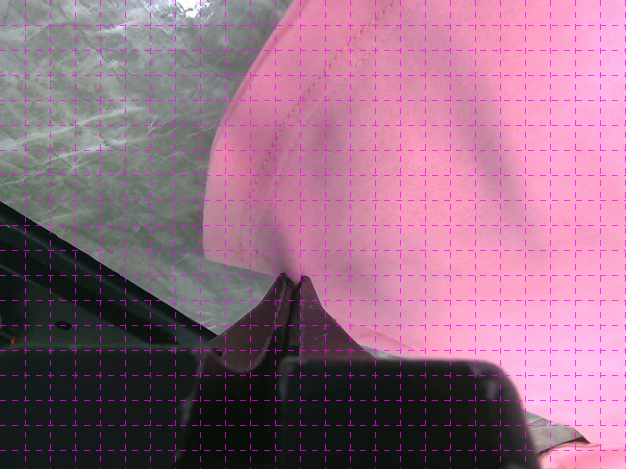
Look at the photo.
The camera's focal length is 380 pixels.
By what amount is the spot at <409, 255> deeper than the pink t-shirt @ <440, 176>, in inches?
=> 1.0
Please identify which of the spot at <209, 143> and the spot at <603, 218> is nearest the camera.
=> spot at <209, 143>
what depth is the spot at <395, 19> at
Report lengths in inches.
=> 4.1
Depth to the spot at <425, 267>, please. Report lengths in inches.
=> 6.7
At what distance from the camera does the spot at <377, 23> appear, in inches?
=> 4.2
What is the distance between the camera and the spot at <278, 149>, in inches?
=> 5.0
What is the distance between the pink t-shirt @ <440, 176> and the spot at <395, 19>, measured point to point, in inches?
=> 2.2
